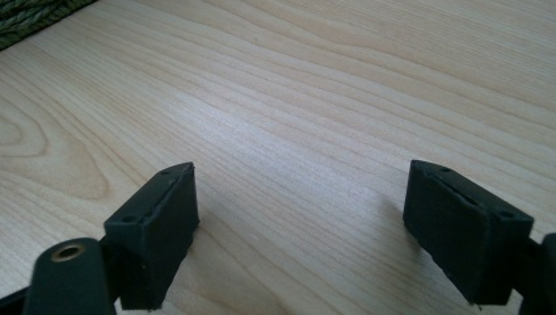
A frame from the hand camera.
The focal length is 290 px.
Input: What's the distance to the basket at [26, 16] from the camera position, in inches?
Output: 5.8 inches.
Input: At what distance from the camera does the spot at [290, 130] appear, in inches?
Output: Approximately 4.9 inches.
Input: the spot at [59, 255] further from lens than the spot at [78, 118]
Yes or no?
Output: no
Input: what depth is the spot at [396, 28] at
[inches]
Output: I'd estimate 6.2 inches.
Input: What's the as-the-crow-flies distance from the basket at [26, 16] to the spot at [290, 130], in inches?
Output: Best guess: 5.9 inches.
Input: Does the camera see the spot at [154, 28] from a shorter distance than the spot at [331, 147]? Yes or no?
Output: no
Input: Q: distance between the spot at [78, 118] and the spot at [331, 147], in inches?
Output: Around 4.5 inches.
